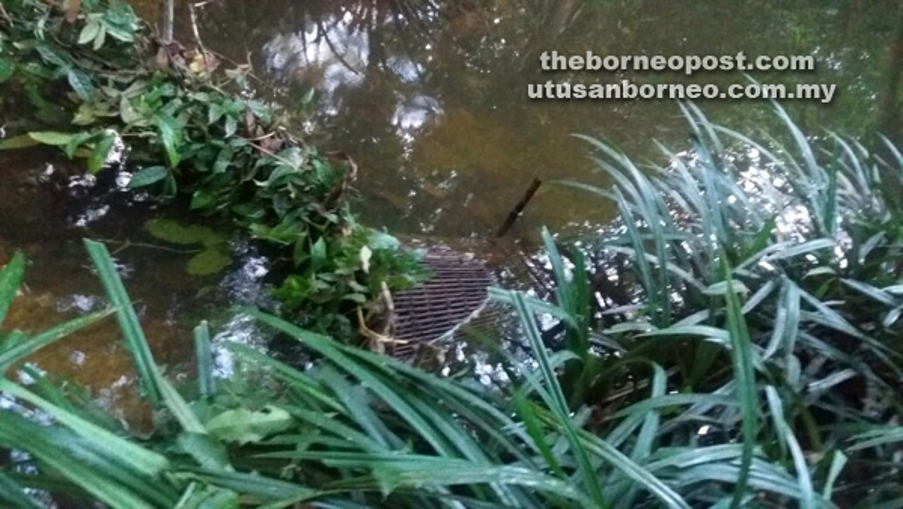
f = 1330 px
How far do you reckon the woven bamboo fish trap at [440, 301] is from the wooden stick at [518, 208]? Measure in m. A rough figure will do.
They're about 0.5 m apart.
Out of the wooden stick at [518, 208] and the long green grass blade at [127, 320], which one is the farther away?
It would be the wooden stick.
